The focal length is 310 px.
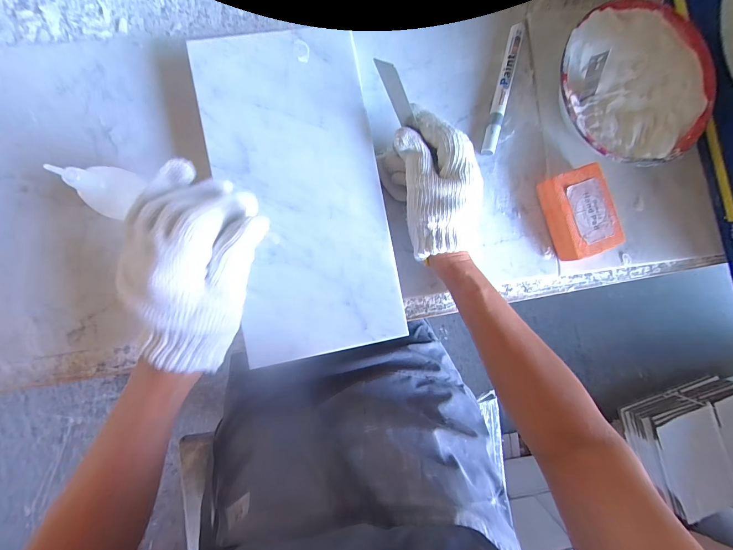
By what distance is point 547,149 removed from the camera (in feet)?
1.18

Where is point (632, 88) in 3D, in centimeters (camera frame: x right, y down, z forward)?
(27.3, -19.2, 31.9)

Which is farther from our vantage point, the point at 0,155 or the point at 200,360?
the point at 0,155

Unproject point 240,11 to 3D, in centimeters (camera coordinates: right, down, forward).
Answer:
(-13.7, -28.7, 33.9)

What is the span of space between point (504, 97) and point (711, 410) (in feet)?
4.45

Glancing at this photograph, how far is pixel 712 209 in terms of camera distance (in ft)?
1.27

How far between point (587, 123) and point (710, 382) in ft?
5.04

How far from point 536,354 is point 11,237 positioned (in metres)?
0.51

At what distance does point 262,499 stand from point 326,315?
0.20m

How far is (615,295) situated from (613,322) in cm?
11.7

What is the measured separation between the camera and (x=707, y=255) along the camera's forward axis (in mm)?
402

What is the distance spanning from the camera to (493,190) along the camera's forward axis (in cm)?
35.2

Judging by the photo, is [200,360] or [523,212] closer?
[200,360]

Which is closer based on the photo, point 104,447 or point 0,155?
point 104,447

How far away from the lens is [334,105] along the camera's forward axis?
296 mm

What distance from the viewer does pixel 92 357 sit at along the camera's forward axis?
1.052 feet

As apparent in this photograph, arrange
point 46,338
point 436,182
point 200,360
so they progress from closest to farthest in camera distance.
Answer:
1. point 200,360
2. point 436,182
3. point 46,338

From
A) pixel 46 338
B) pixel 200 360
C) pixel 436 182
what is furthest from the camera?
pixel 46 338

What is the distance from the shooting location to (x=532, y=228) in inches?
14.07

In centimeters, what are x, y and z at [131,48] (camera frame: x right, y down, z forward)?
(-24.0, -23.1, 31.8)

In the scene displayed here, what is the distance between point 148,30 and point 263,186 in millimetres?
227

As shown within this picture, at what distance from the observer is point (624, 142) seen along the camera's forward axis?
322 mm

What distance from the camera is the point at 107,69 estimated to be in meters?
0.32
